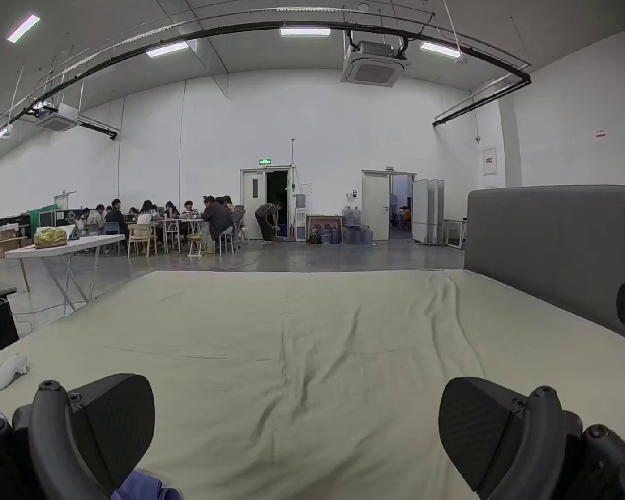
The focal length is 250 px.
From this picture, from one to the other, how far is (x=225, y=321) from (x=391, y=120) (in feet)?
26.672

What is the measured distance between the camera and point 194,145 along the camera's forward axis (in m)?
6.854

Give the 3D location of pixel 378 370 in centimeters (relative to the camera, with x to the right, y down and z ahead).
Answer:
(14.7, 26.2, 50.5)

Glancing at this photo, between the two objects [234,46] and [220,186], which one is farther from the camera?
[220,186]

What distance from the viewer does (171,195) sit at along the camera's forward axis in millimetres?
7026

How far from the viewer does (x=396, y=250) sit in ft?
19.894

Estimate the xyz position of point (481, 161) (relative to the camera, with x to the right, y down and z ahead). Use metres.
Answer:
(5.760, -3.032, 7.147)

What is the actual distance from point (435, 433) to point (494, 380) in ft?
0.729

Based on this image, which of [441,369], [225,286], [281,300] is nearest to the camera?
[441,369]

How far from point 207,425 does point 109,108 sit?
10784 mm

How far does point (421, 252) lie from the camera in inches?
221.79

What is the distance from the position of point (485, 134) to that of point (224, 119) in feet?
27.714

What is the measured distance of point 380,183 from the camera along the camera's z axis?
24.189 ft

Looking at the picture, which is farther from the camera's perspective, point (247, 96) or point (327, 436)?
point (247, 96)

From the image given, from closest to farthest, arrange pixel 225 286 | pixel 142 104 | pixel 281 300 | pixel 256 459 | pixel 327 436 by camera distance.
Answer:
pixel 256 459, pixel 327 436, pixel 281 300, pixel 225 286, pixel 142 104

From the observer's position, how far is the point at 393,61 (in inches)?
128.27

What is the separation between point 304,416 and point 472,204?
5.029 feet

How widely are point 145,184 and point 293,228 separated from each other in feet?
16.680

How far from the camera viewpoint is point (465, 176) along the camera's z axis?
7.412m

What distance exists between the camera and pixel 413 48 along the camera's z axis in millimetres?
5107

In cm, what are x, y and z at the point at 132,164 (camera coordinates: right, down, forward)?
(-592.2, -287.7, 673.1)

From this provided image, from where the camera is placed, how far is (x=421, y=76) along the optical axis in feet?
21.402
